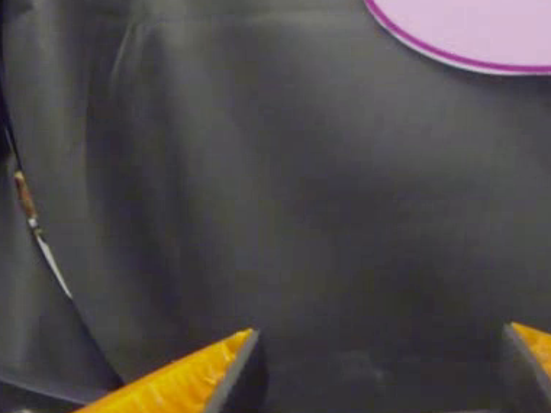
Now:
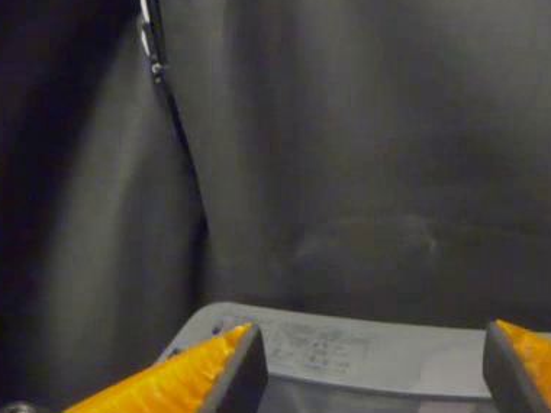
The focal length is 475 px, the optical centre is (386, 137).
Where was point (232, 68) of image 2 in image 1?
[114, 230]
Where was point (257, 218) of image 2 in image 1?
hidden
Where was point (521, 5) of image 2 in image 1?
[453, 123]
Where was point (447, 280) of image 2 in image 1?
[400, 410]
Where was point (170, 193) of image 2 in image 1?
[77, 362]
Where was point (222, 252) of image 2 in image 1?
hidden
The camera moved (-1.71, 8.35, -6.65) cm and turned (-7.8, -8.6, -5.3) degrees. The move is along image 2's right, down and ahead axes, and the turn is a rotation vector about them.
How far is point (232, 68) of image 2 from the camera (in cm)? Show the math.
Same point in image 1: (114, 230)
Lens distortion: too large to triangulate
Depth ≈ 38.1 cm
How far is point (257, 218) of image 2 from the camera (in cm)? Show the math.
Same point in image 1: hidden, so can't triangulate
Depth ≈ 44.2 cm
